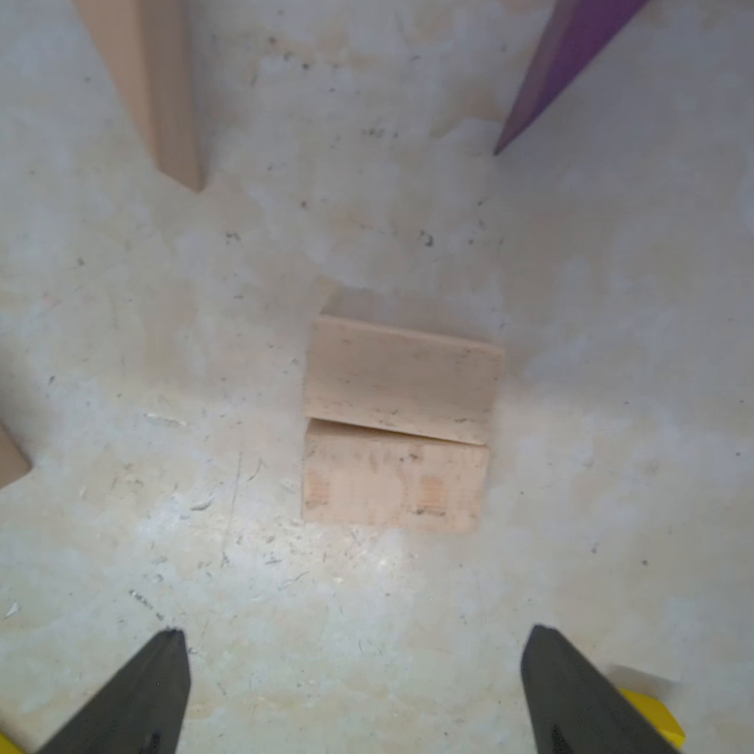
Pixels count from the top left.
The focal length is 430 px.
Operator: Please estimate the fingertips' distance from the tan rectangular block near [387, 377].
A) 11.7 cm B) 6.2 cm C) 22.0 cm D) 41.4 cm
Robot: B
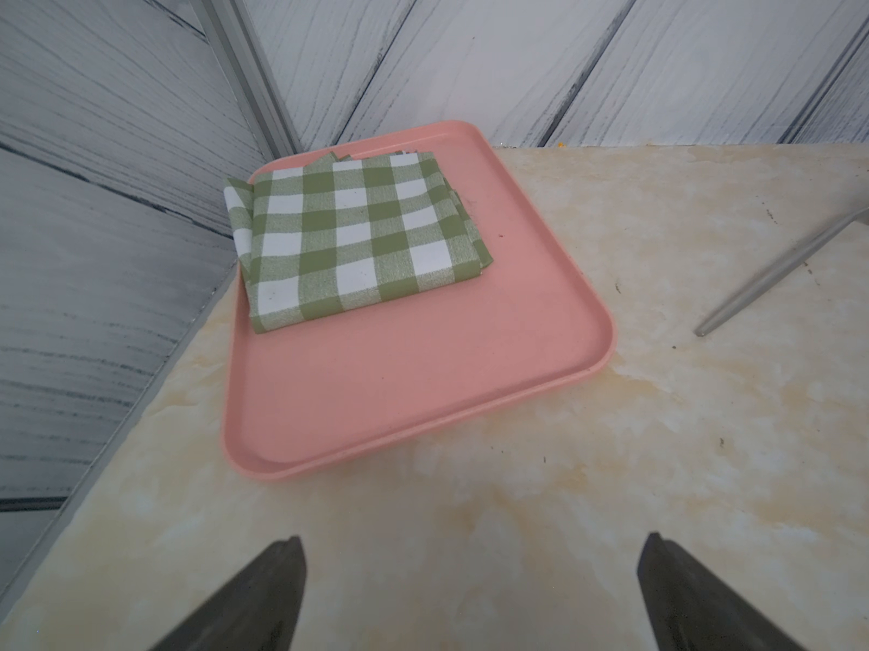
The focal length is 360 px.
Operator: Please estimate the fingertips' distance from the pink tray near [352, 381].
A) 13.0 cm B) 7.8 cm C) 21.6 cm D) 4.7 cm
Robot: A
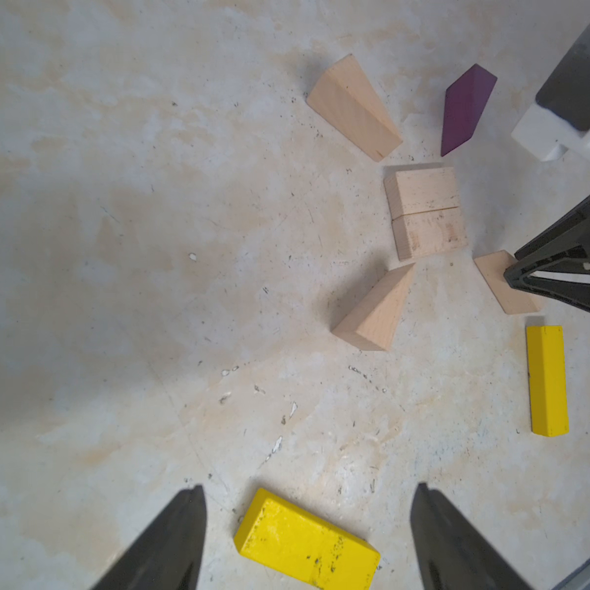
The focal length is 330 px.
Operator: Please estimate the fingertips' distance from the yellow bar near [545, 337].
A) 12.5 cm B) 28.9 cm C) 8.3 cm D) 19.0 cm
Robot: B
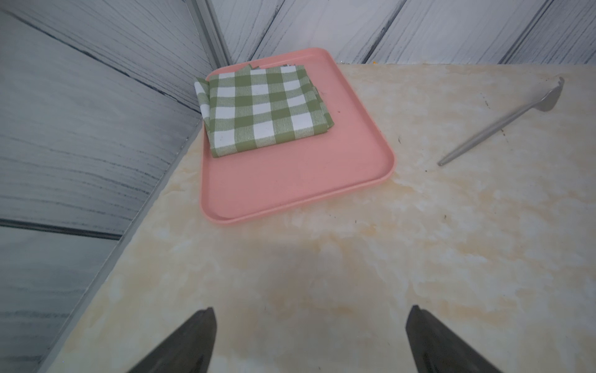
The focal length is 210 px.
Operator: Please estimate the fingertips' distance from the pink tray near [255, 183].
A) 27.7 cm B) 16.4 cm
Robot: B
